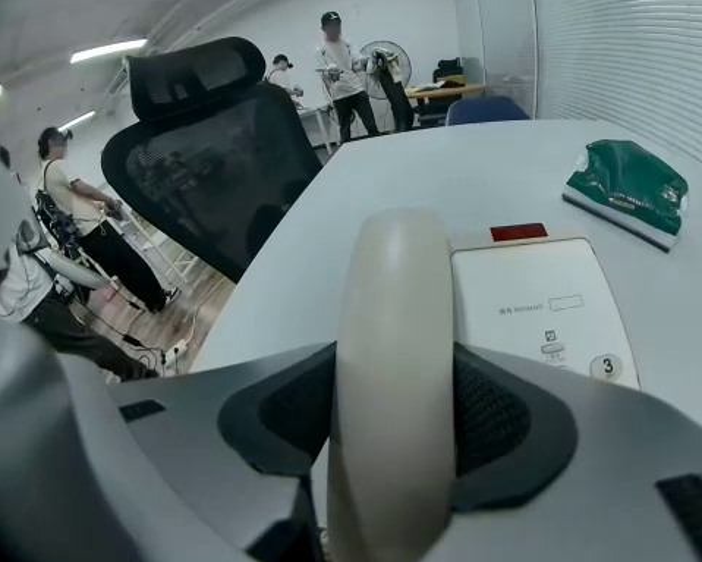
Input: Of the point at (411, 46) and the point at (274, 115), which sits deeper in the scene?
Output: the point at (411, 46)
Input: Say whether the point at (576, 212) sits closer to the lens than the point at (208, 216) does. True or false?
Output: true
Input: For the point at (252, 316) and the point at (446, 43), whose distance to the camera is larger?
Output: the point at (446, 43)
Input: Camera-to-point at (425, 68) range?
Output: 219.1 cm
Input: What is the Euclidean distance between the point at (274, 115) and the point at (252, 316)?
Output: 52.2 cm
